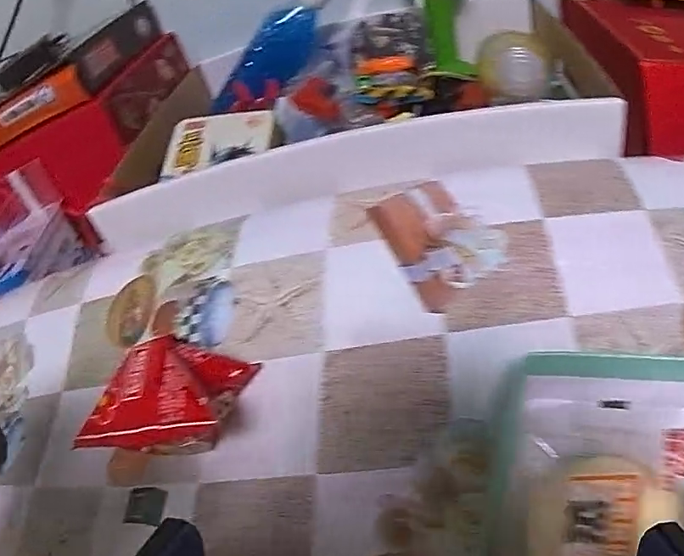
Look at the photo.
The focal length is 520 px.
Operator: Depth of the spot at pixel x=175, y=289 from the viewer? (Unit: millimetres) Answer in a sentence.
Robot: Its depth is about 320 millimeters.
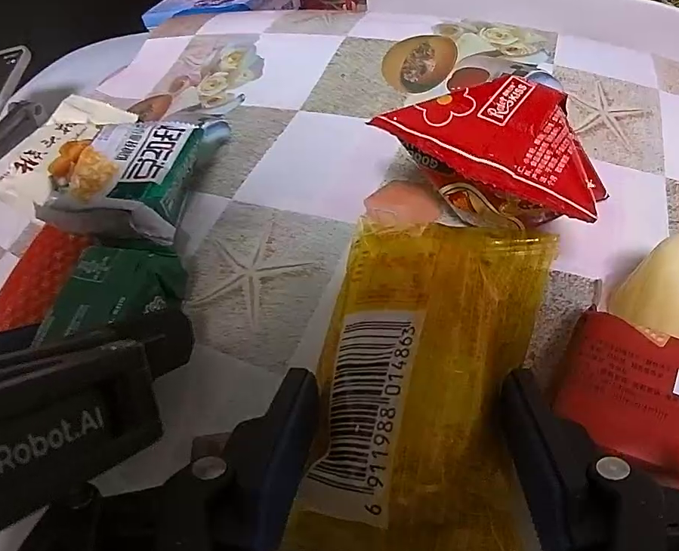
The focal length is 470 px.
Operator: Depth of the spot at pixel x=597, y=257 from the viewer? (Unit: millimetres) Answer in a sentence.
Robot: Its depth is about 153 millimeters.
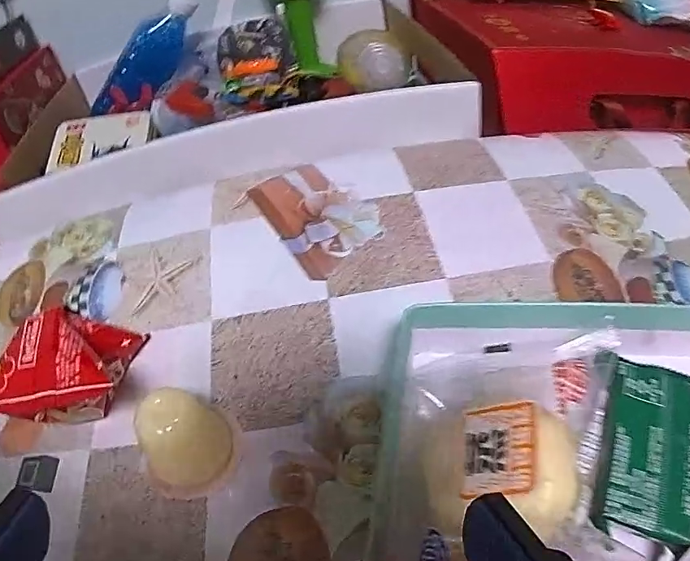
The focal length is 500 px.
Operator: Depth of the spot at pixel x=148, y=186 from the viewer? (Unit: millimetres) Answer in a sentence.
Robot: Its depth is about 345 millimeters.
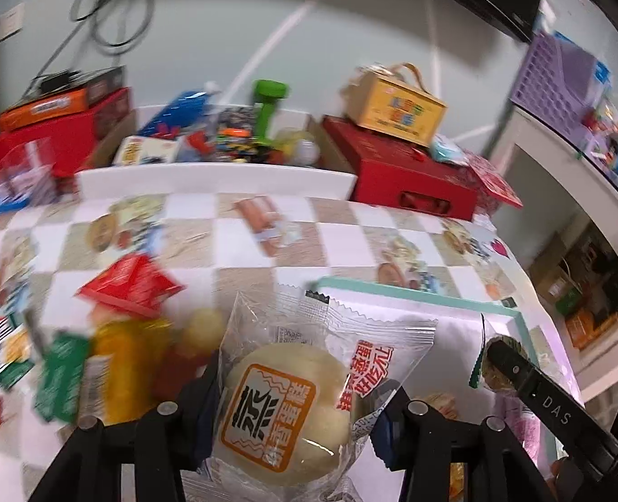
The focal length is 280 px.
Operator: Depth of the spot at pixel x=95, y=357 from the viewer? (Unit: millimetres) Answer in a sentence.
Robot: Its depth is about 142 millimeters.
